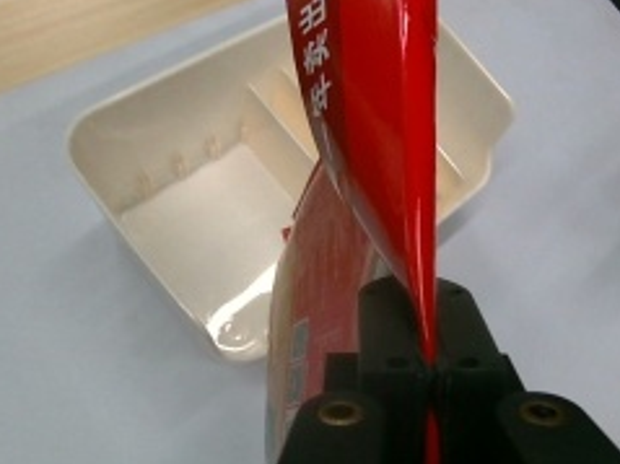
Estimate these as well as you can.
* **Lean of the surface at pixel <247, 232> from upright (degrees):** 89
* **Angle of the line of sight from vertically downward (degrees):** 27
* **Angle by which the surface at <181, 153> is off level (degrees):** 79
